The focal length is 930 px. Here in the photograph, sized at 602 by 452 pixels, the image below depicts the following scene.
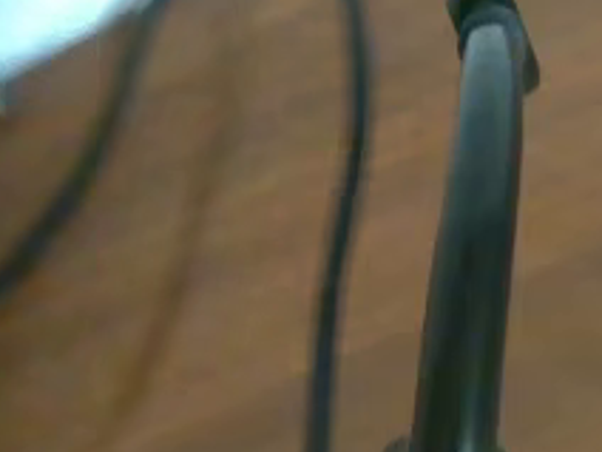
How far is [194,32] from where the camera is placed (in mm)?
338

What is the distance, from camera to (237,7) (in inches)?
13.15

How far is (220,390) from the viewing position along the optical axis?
0.298 m

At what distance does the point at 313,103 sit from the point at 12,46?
118 mm

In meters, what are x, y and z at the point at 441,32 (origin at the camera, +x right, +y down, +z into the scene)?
(0.046, -0.064, 0.298)

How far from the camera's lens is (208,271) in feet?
1.018

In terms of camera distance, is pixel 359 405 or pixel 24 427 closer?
pixel 359 405

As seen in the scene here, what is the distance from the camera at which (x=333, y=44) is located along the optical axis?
0.314 meters

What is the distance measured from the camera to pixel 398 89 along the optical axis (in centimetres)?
29.9

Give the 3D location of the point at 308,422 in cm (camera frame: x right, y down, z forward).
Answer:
(0.3, 5.8, 28.3)

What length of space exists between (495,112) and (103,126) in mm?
272

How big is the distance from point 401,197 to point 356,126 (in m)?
0.030

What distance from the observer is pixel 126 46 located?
0.349 meters

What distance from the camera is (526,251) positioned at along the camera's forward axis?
26.8cm

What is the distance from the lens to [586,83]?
10.75 inches

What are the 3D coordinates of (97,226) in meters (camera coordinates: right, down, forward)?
(-0.067, -0.001, 0.333)

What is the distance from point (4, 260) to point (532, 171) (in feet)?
0.617

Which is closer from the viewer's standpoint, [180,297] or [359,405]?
[359,405]

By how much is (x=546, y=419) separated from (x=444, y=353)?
0.192m

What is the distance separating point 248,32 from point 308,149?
52 mm
